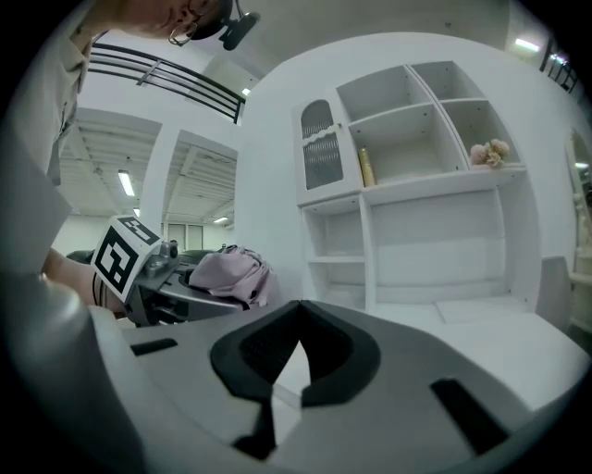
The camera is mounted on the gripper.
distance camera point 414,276 Approx. 52.3 cm.
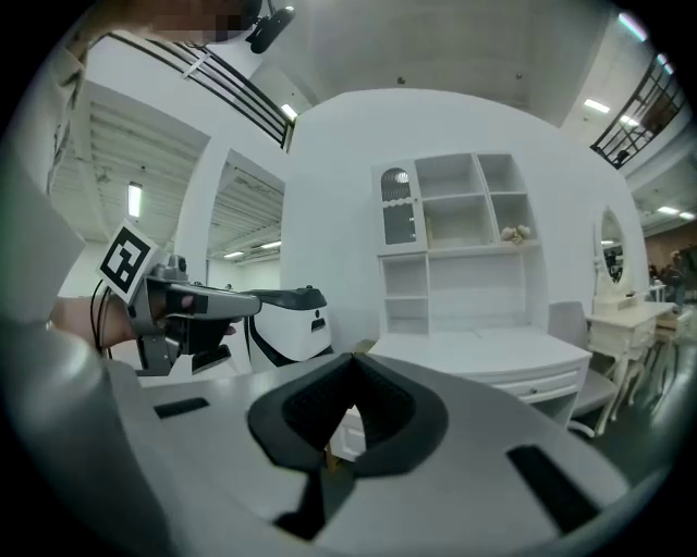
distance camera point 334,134 Approx. 146.1 cm.
